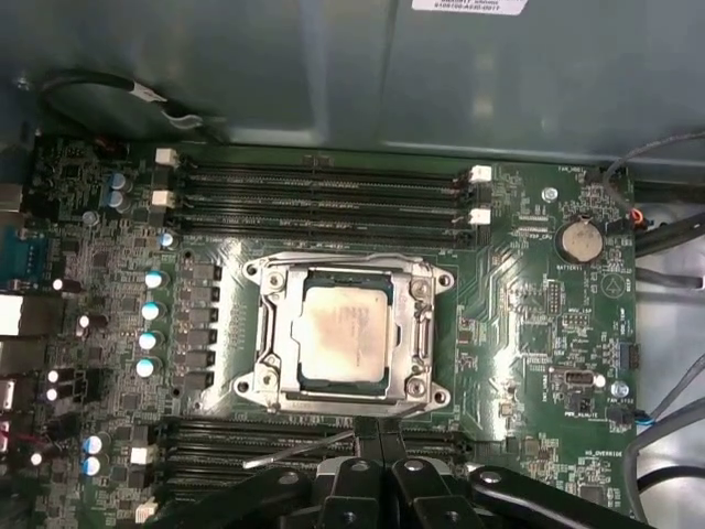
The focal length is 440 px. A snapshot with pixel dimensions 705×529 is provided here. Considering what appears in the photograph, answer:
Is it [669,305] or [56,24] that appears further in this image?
[669,305]

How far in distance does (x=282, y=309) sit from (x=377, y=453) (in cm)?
9.6

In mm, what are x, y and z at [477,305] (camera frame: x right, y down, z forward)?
(62, 18, 213)

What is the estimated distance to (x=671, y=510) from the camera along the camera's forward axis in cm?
21.8

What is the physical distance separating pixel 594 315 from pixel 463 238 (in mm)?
78

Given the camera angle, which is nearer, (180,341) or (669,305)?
(180,341)

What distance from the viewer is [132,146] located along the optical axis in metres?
0.219

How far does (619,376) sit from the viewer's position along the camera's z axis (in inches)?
8.31

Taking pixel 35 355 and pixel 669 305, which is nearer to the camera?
pixel 35 355

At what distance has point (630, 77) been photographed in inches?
5.77

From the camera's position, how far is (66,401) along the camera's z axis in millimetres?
205

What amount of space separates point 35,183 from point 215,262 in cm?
9.5

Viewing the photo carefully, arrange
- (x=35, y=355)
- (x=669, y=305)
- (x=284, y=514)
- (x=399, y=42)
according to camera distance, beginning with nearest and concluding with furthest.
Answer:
1. (x=284, y=514)
2. (x=399, y=42)
3. (x=35, y=355)
4. (x=669, y=305)

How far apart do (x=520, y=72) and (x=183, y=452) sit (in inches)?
8.27

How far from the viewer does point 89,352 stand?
20.7 centimetres

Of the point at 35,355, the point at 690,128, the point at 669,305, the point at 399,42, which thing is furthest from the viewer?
the point at 669,305

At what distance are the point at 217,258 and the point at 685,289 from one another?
245 mm

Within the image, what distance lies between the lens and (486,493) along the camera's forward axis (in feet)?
0.341

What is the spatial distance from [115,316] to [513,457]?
203 millimetres

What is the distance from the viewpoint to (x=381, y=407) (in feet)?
0.675

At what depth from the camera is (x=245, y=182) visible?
216 millimetres

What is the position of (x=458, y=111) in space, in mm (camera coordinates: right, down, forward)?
(44, -64, 178)

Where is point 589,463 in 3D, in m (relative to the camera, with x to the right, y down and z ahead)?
(0.115, 0.093, 0.207)
